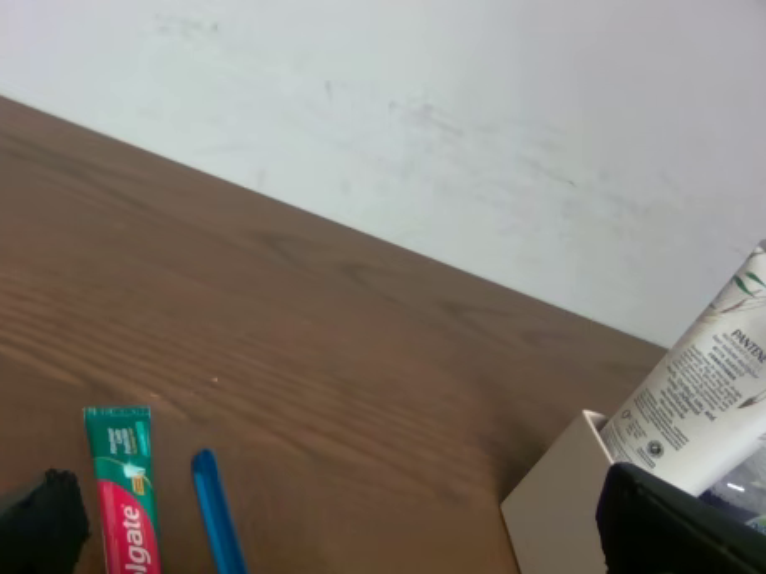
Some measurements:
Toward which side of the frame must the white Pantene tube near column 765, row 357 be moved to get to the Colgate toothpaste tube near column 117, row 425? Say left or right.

Left.

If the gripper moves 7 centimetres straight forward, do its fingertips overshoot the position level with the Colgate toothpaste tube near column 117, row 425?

No.

